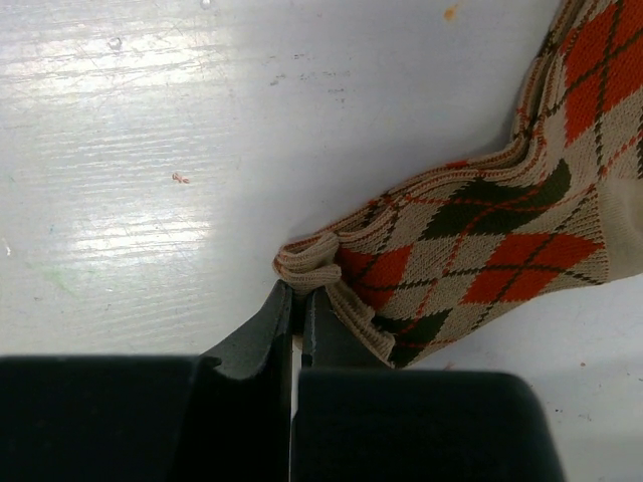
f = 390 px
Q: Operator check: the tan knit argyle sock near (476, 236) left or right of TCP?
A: right
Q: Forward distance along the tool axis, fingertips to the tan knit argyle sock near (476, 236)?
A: 1.8 cm
